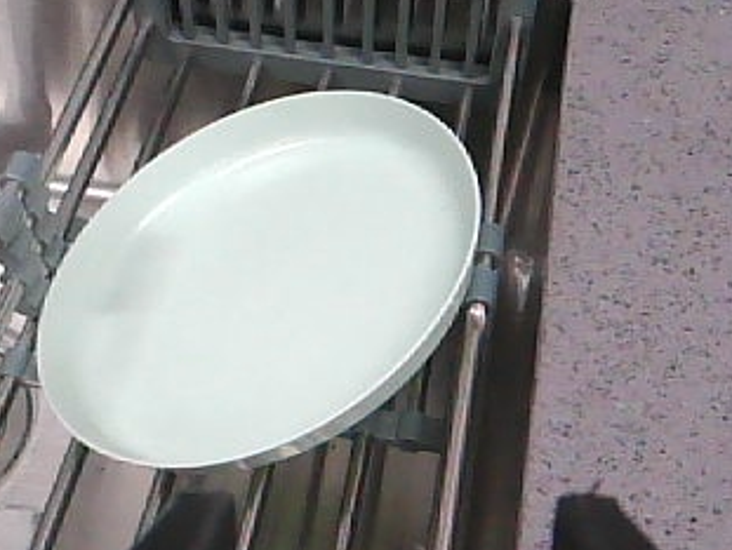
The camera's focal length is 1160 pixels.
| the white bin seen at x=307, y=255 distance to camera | Not in the image. |
| the plate seen at x=264, y=280 depth from viewpoint | 46.4 centimeters. |
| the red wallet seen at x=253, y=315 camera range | Can't see any red wallet. |
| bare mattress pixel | Not in frame. |
